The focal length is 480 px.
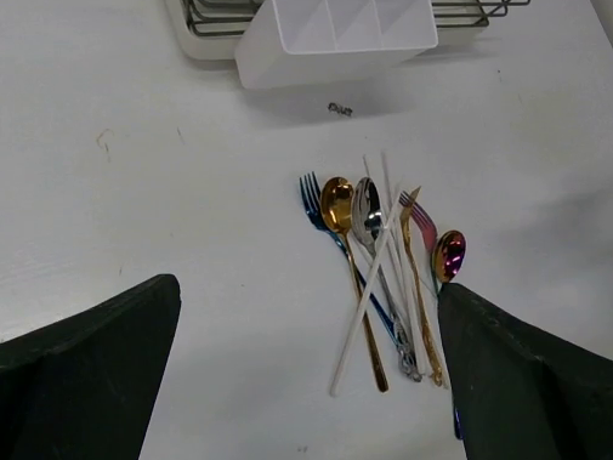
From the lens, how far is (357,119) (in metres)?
0.520

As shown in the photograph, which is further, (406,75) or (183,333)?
(406,75)

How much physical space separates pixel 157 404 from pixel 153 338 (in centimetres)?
27.6

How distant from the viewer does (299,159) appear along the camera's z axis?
0.480m

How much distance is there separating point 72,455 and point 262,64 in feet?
1.131

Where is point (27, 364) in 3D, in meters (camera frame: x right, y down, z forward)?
(-0.046, 0.022, 0.079)

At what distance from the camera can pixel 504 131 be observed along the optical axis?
605 mm

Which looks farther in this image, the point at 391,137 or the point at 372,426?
the point at 391,137

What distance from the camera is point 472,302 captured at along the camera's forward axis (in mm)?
116

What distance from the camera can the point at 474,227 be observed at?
54.2 cm

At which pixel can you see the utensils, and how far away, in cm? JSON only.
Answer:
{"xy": [376, 261], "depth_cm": 47.6}

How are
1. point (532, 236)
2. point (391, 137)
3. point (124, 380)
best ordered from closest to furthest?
1. point (124, 380)
2. point (391, 137)
3. point (532, 236)

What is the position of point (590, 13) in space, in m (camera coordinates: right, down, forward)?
(0.466, -0.355, 0.759)

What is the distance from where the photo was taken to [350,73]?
447 millimetres

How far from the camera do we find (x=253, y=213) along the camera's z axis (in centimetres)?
44.6

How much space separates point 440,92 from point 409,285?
0.251 metres

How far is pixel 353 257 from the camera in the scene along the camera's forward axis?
0.472 metres

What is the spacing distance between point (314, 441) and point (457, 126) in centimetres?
39.2
